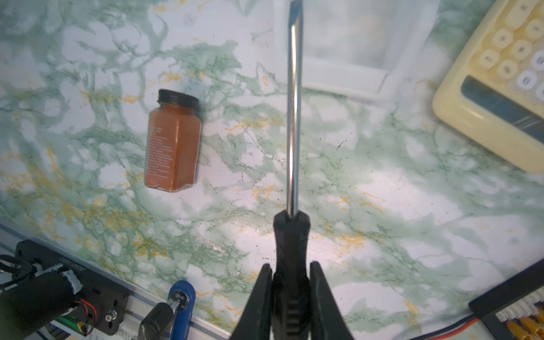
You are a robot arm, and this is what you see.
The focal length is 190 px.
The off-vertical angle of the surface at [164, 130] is 88°.
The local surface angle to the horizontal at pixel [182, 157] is 79°.
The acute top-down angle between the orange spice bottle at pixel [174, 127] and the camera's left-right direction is 80°.
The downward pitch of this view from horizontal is 77°.
